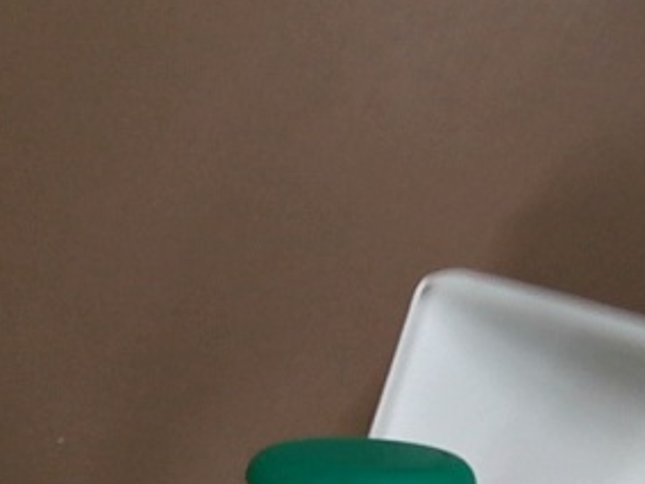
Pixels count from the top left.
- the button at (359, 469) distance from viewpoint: 133 mm
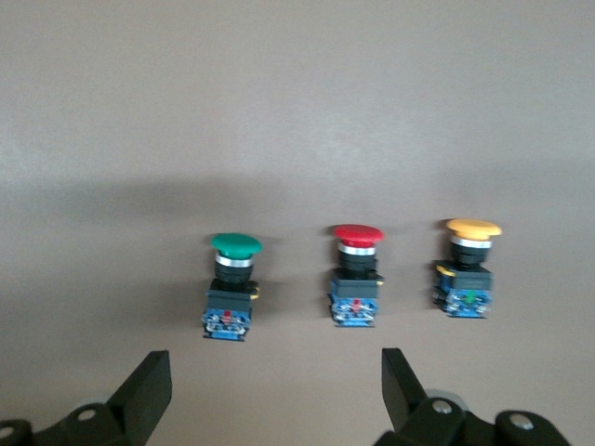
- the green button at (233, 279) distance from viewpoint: 269 mm
